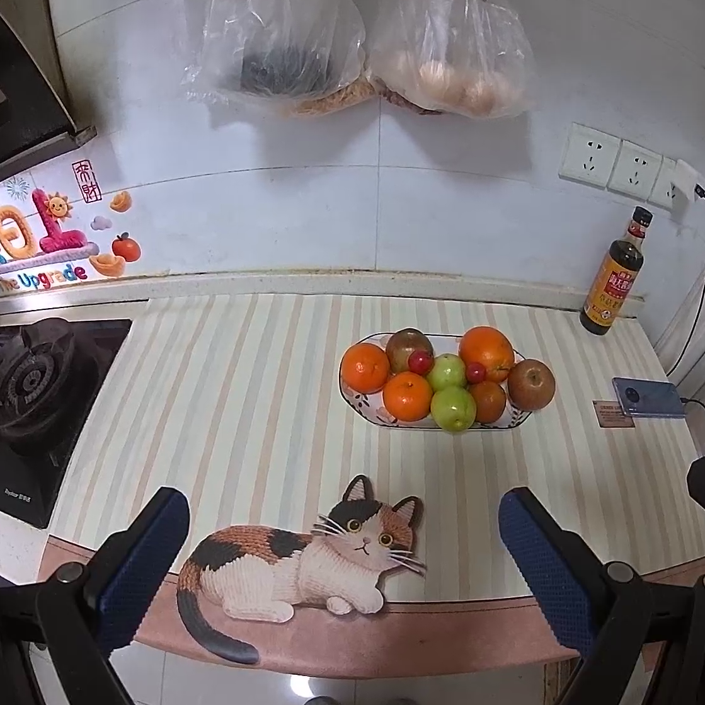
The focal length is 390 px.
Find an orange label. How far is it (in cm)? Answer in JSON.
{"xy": [610, 289], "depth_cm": 51.5}
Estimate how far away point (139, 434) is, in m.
0.488
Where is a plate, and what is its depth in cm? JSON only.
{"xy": [368, 406], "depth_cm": 49.8}
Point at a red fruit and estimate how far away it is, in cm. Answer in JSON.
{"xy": [421, 360], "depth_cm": 47.0}
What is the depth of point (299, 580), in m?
0.375
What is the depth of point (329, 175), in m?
0.488
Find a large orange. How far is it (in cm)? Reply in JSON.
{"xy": [365, 363], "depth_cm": 47.7}
